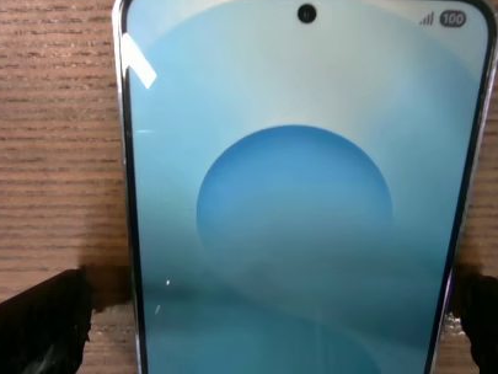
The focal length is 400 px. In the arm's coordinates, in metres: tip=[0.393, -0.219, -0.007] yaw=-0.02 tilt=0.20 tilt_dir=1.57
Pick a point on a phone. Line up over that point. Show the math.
Phone: pixel (288, 343)
Going straight down, the gripper lands at: (279, 295)
Gap right in the image ~ 0.003 m
Gap up in the image ~ -0.009 m
Image right, in the arm's axes = (cos(yaw), sin(yaw)) = (cos(-0.02), sin(-0.02)) = (1.000, -0.020)
Image up, in the arm's axes = (-sin(yaw), cos(yaw)) = (0.020, 1.000)
Move = gap right * image right + gap up * image up = 0.003 * (1.000, -0.020) + (-0.009) * (0.020, 1.000) = (0.003, -0.009) m
Target = tip + move = (0.393, -0.219) + (0.003, -0.009) = (0.396, -0.228) m
Distance to move = sqrt(0.003**2 + (-0.009)**2) = 0.009 m
Lined up before the move (within 0.02 m)? 0.009 < 0.02, so yes
